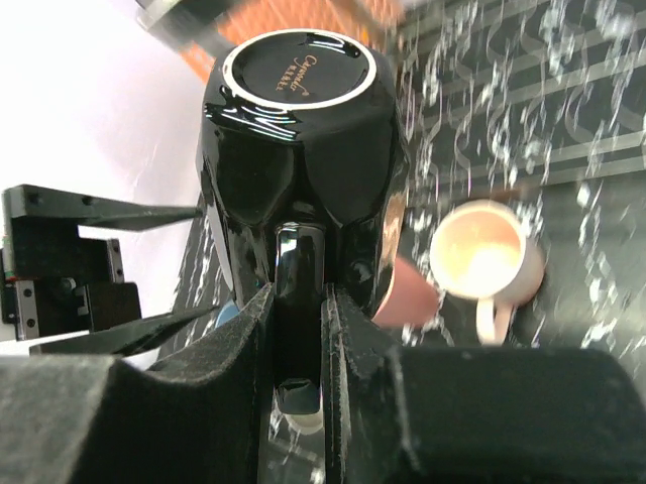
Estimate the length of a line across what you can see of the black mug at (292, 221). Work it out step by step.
Actual span ≈ 6.8 cm
Edge pixels: (214, 236), (405, 201)
Span in the image = √((405 − 214)² + (236 − 201)²) = 194 px
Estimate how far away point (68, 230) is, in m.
0.290
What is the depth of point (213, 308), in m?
0.316
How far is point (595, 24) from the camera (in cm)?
43.8
